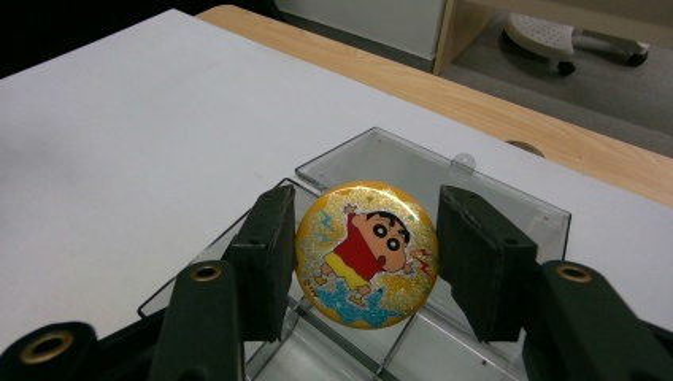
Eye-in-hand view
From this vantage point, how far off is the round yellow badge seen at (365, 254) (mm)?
Roughly 87 mm
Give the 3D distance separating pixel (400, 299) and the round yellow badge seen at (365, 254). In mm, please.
Roughly 14 mm
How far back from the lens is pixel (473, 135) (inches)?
Roughly 13.2 in
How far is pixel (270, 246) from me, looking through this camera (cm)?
Roughly 7.0 cm
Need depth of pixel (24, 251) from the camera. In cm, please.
Roughly 26.2 cm
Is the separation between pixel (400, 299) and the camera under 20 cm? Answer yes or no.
Yes
